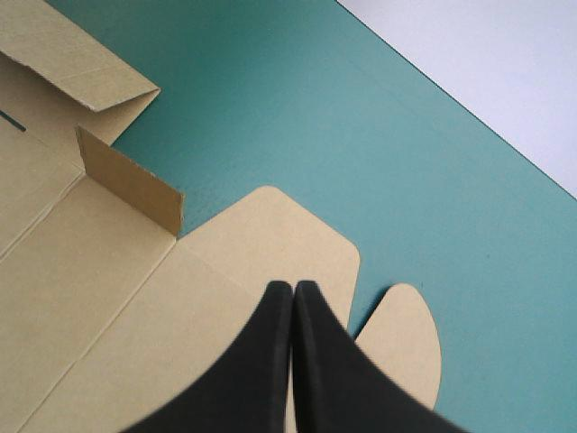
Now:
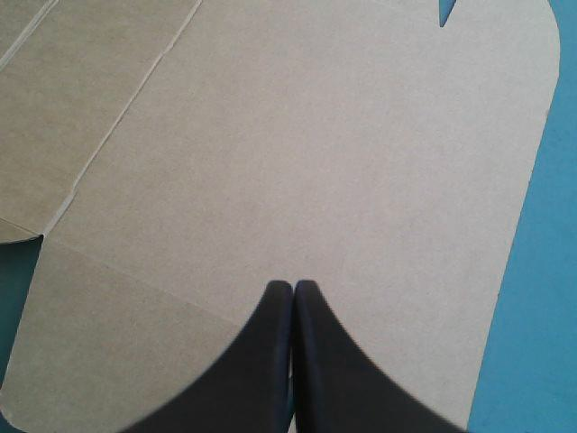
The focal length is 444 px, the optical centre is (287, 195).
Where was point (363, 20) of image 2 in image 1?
hidden
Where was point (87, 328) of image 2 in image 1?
out of view
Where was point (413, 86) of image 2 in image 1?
hidden
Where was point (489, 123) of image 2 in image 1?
out of view
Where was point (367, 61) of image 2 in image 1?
hidden
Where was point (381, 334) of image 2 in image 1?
out of view
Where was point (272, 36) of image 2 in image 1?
[191, 348]
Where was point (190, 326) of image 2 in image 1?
out of view
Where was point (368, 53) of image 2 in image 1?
hidden
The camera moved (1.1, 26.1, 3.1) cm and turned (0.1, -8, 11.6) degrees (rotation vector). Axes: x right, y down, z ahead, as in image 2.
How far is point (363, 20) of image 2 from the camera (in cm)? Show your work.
Match in image 1: hidden, so can't triangulate
Estimated depth ≈ 36.0 cm
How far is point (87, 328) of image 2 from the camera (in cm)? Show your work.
Match in image 1: out of view, so can't triangulate
Estimated depth ≈ 27.2 cm
